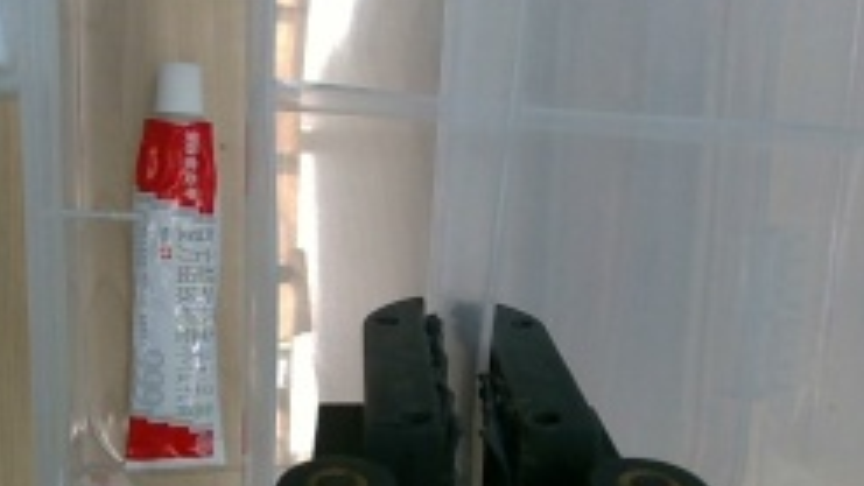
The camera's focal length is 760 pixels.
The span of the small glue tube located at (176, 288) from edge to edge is 2.4 centimetres.
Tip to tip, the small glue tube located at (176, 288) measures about 11.8 centimetres.
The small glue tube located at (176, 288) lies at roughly 22.3 centimetres from the camera.
